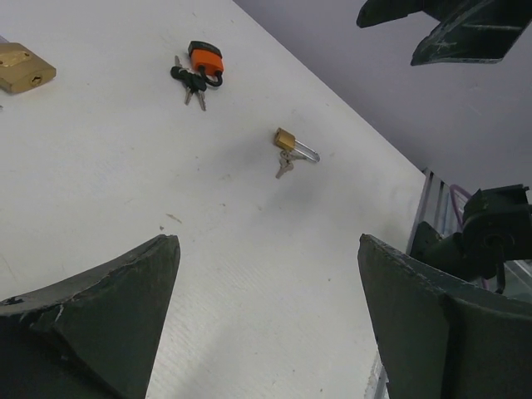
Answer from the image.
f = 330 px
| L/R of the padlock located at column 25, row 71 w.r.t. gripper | Left. |
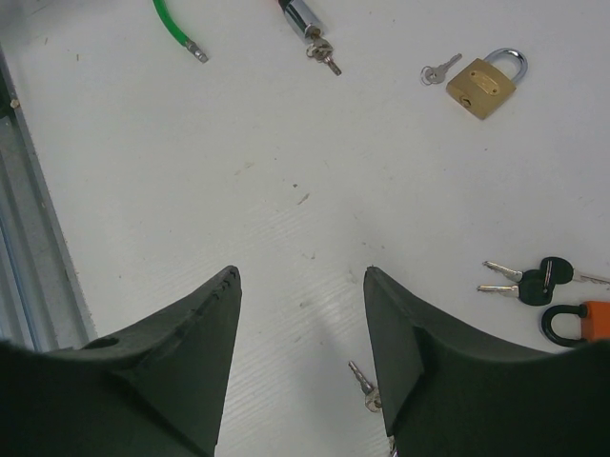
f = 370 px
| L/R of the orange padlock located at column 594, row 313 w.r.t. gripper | Right. |
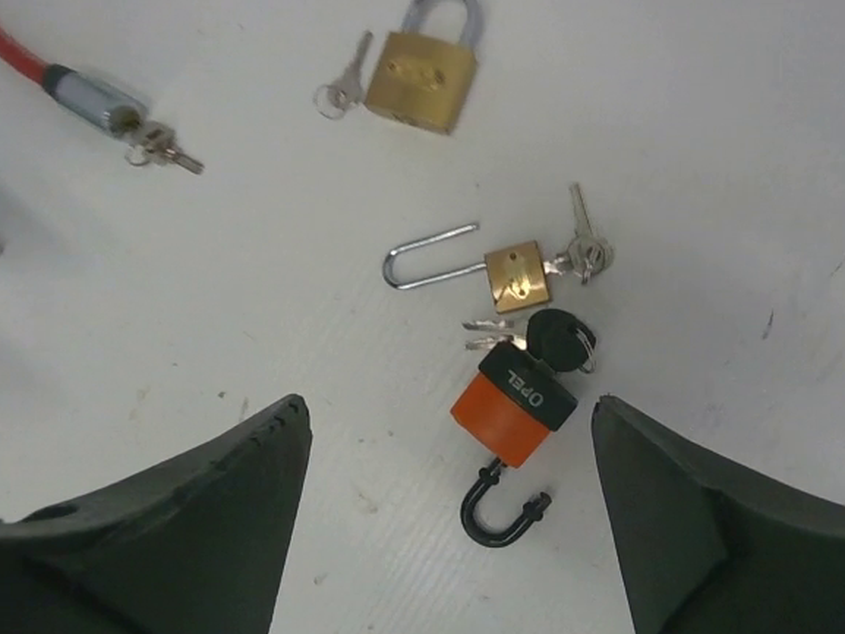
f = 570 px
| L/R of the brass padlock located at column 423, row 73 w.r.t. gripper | Left. |
